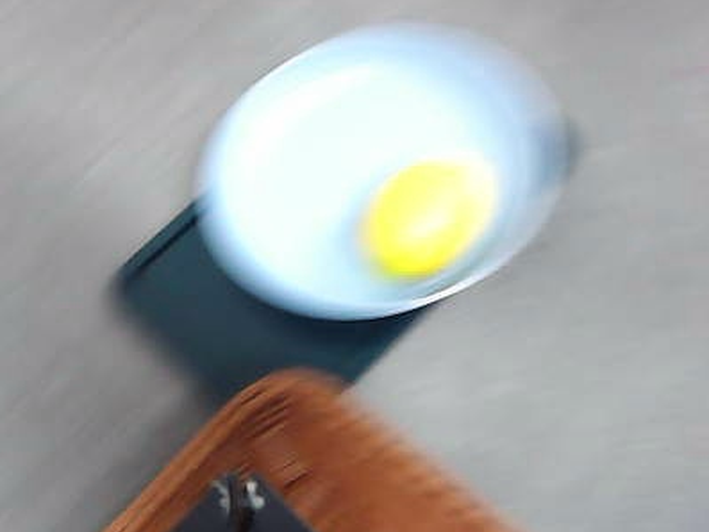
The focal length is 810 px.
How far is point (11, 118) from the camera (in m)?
0.623
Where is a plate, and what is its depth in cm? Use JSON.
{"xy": [299, 193], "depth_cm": 52.8}
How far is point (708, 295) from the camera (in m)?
0.443
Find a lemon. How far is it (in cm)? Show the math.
Pixel: (429, 216)
Edge pixels: (388, 178), (463, 253)
Apparent size = √((463 − 388)² + (253 − 178)²) = 106 px
Real size ≈ 6.0 cm
Depth = focal length × real size / apparent size = 810 × 6.0 / 106 = 45.8 cm
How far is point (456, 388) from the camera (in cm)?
45.5
